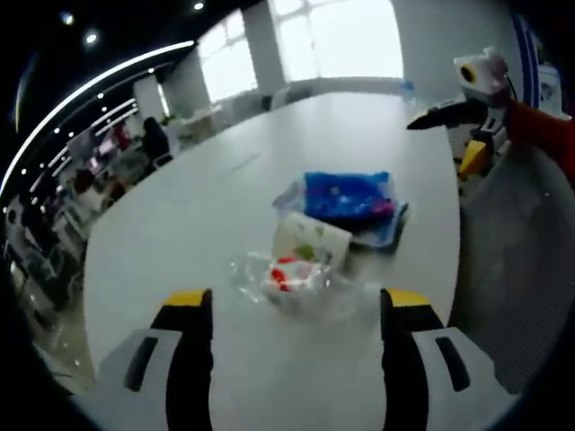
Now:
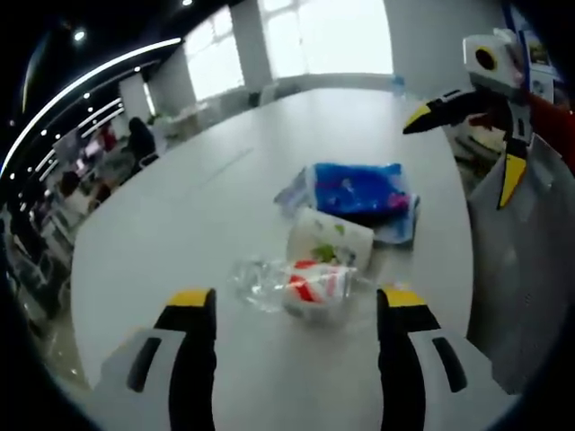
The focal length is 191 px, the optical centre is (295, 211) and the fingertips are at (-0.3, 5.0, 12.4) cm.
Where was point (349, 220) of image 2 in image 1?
[332, 224]
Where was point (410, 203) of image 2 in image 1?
[395, 209]
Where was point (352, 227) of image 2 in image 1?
[332, 230]
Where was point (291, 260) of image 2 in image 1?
[274, 257]
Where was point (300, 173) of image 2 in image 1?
[296, 180]
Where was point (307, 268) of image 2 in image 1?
[286, 263]
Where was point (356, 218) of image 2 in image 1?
[339, 222]
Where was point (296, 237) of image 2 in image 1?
[279, 237]
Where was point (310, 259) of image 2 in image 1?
[290, 257]
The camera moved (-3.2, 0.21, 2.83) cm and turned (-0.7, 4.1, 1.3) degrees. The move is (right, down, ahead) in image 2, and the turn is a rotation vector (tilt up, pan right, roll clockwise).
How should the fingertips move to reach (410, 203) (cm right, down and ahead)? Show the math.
Same point in image 1: (395, 209)
Lens distortion: too large to triangulate
Estimated depth ≈ 23.3 cm
Right of the camera ≈ 16.1 cm
Down from the camera ≈ -1.1 cm
From the fingertips = (right, down, depth) - fingertips = (16.1, -1.1, 23.3) - (-0.3, 5.0, 12.4) = (16.4, -6.1, 10.9) cm
Between the fingers? no
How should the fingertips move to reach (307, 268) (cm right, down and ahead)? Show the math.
Same point in image 1: (286, 263)
Lens distortion: small
Without the rotation = (286, 263) rotated by (0.7, -4.1, -1.3) degrees = (273, 261)
Disparity in x = 273 - 307 = -34 px
Pixels from centre = 273 - 295 = -22 px
Depth = (focal length · move right - pixels from centre · move ahead) / disparity = (191 · (-3.2) - (-22) · 2.83) / (-34) = (-611.2 - (-62.26)) / (-34) = -548.94 / (-34) = 16.1 cm
Right of the camera ≈ 1.1 cm
Down from the camera ≈ 5.0 cm
From the fingertips = (right, down, depth) - fingertips = (1.1, 5.0, 16.1) - (-0.3, 5.0, 12.4) = (1.4, 0.0, 3.7) cm
Between the fingers? no
